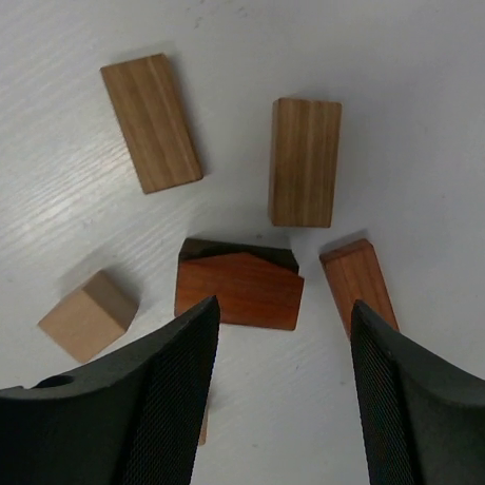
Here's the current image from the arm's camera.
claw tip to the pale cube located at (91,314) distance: 0.109 m.
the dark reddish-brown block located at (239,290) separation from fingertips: 0.057 m.
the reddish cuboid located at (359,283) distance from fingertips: 0.093 m.
